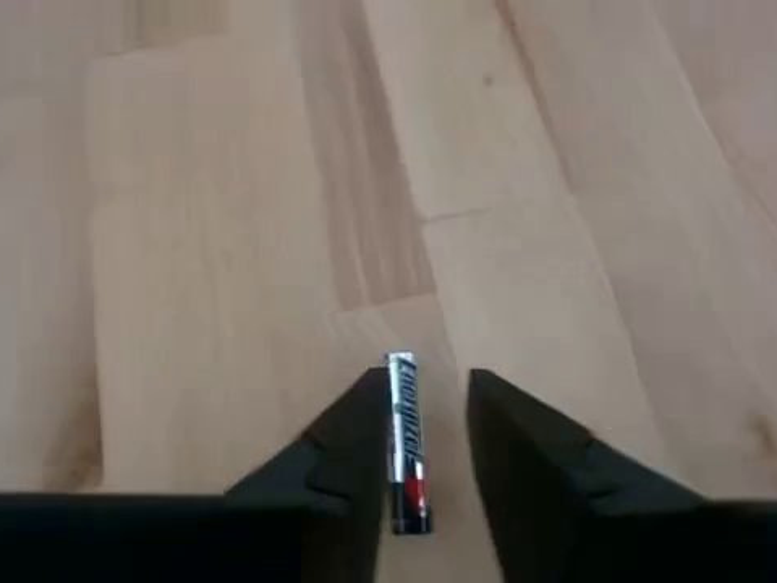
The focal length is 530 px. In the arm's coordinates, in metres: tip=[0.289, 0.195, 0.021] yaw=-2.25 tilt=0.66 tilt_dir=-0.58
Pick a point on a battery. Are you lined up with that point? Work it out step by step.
Battery: pixel (408, 496)
Going straight down, the gripper lands at: (430, 395)
Gap right in the image ≈ -0.005 m
Gap up in the image ≈ -0.024 m
Image right, in the arm's axes = (cos(yaw), sin(yaw)) = (cos(-2.25), sin(-2.25)) = (-0.628, -0.778)
Image up, in the arm's axes = (-sin(yaw), cos(yaw)) = (0.778, -0.628)
Move = gap right · image right + gap up · image up = -0.005 · (-0.628, -0.778) + (-0.024) · (0.778, -0.628) = (-0.016, 0.019) m
Target = tip + move = (0.289, 0.195) + (-0.016, 0.019) = (0.273, 0.214) m
Distance to move = √((-0.016)² + 0.019²) = 0.025 m
Lined up (within 0.02 m)? 0.025 ≥ 0.02, so no
